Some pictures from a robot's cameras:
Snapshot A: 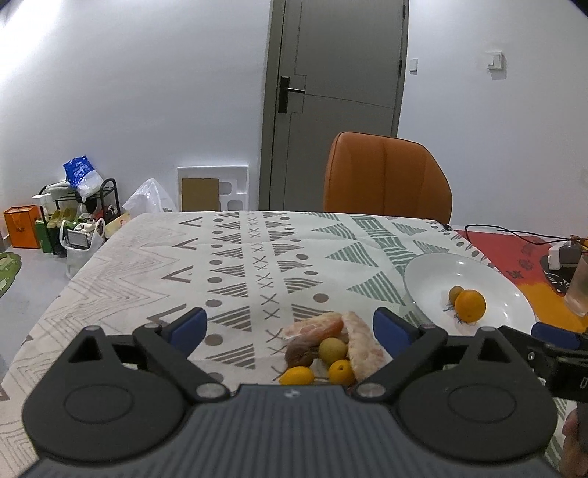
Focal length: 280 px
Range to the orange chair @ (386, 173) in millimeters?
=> About 808 mm.
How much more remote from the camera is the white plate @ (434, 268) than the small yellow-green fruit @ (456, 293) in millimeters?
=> About 48 mm.
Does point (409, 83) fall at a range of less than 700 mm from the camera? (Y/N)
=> N.
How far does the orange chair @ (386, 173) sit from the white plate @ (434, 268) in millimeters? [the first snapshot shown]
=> About 534 mm.
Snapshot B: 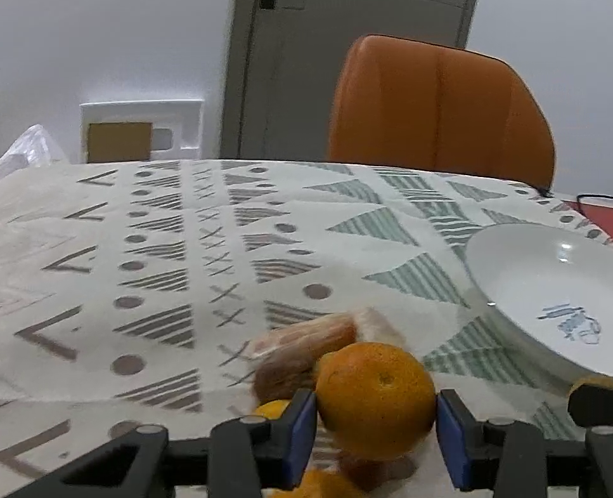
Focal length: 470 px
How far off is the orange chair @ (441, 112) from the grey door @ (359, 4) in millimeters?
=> About 932 mm.
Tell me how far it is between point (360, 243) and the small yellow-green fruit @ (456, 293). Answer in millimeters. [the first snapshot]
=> About 182 mm.
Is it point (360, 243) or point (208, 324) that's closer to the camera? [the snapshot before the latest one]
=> Point (208, 324).
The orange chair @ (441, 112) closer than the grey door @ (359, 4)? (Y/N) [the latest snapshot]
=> Y.
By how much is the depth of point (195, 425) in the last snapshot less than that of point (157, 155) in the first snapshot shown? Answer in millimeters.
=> 1290 mm.
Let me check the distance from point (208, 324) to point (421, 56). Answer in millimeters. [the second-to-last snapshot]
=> About 1753 mm.
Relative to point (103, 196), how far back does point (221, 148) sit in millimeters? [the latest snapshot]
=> About 1270 mm.
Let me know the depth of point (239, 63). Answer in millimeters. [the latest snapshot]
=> About 1554 mm.
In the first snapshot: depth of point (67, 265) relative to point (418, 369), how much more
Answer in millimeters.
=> About 1216 mm.
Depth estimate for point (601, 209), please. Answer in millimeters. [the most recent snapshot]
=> About 583 mm.
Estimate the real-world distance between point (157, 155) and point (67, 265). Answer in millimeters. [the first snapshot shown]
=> About 919 mm.
